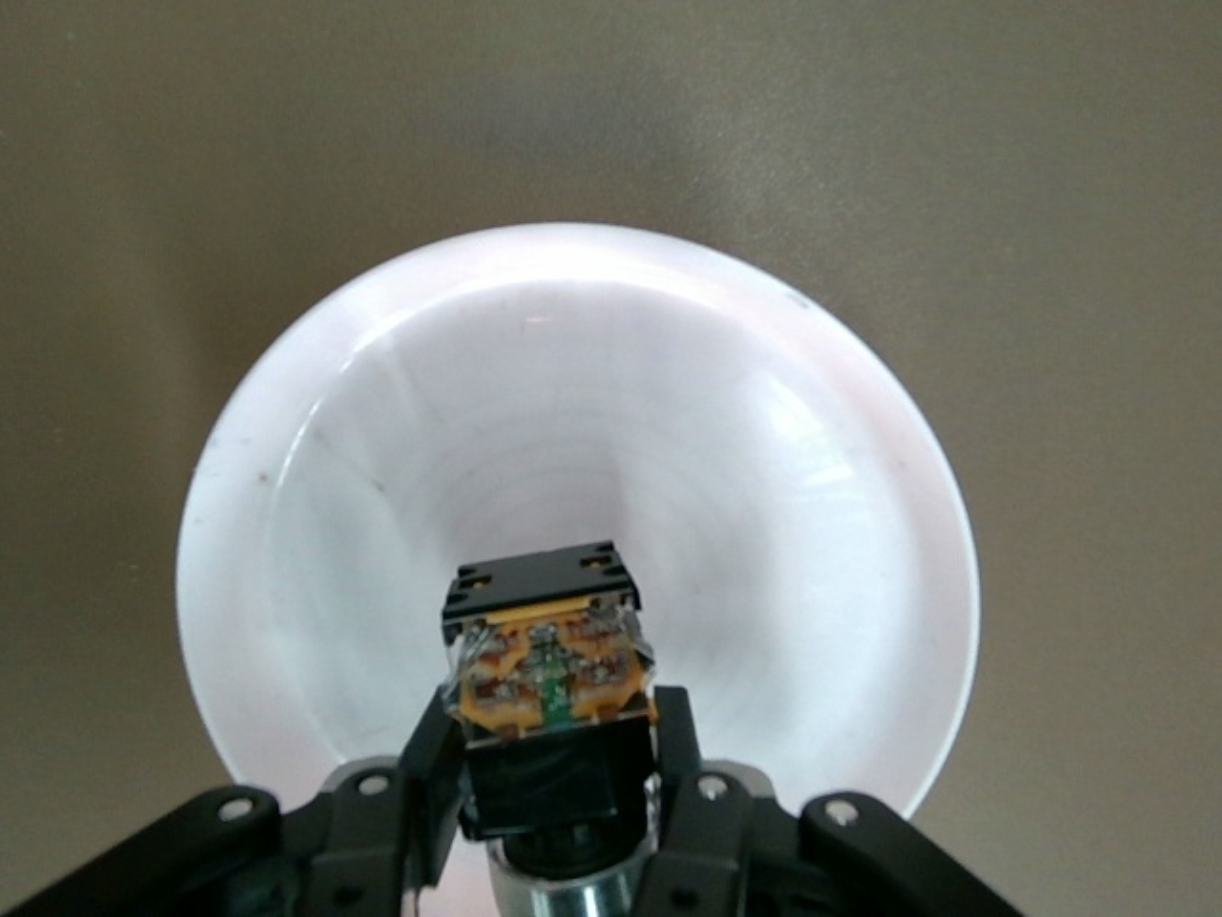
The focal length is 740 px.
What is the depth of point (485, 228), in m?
0.168
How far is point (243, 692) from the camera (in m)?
0.182
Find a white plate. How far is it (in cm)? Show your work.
Location: (516, 390)
Endpoints: (186, 513), (967, 520)
Size in the image = sqrt((967 - 186)^2 + (520 - 513)^2) = 781 px
Actual size ≈ 17.5 cm
Depth = focal length * actual size / size in the image = 740 * 17.5 / 781 = 16.6 cm
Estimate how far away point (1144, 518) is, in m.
0.178
